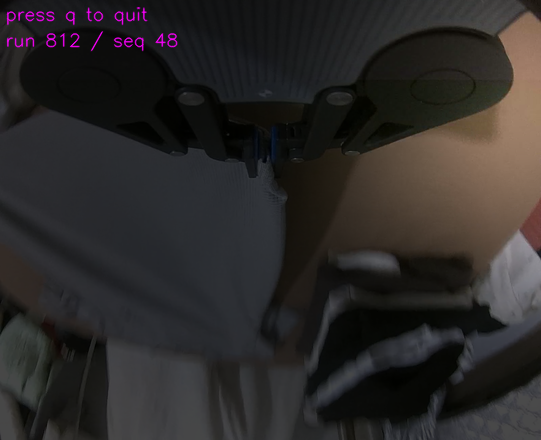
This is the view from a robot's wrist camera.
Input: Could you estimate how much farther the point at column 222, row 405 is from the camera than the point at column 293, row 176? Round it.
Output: 18 inches.
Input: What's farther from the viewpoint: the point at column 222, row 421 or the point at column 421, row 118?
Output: The point at column 222, row 421.
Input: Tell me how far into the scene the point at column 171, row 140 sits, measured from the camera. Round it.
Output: 3 inches.
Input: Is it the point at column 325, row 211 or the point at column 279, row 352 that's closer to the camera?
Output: The point at column 325, row 211.
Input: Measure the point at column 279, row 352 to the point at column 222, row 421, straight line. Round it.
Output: 16 inches.
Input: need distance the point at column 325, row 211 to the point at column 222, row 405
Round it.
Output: 33 inches.
